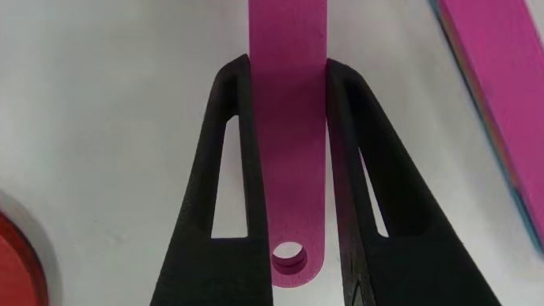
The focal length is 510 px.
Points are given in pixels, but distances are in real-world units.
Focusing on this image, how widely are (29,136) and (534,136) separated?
0.142m

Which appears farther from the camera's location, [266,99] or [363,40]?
[363,40]

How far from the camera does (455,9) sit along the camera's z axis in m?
0.133

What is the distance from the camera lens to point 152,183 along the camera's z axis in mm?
150

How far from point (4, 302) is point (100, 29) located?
0.272 feet

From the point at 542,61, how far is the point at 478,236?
5.4 cm

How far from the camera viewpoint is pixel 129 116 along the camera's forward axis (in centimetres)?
14.5

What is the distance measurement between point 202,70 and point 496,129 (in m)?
0.084

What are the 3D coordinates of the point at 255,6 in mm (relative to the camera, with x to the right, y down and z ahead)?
(-4, -32, 110)

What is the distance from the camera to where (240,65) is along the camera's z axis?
11.7cm

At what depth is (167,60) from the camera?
5.58 inches

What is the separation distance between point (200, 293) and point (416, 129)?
96 millimetres

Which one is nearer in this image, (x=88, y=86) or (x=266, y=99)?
(x=266, y=99)

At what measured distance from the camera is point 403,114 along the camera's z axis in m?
0.149

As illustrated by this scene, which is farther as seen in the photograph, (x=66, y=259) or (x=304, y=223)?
(x=66, y=259)

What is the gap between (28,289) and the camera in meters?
0.147

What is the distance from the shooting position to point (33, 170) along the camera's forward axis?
0.147m

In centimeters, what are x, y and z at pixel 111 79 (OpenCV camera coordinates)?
(-4.6, -2.1, 14.2)

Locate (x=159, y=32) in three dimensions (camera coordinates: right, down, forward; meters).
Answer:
(-0.032, -0.034, 0.140)

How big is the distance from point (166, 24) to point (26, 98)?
46 mm

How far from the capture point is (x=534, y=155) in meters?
0.143
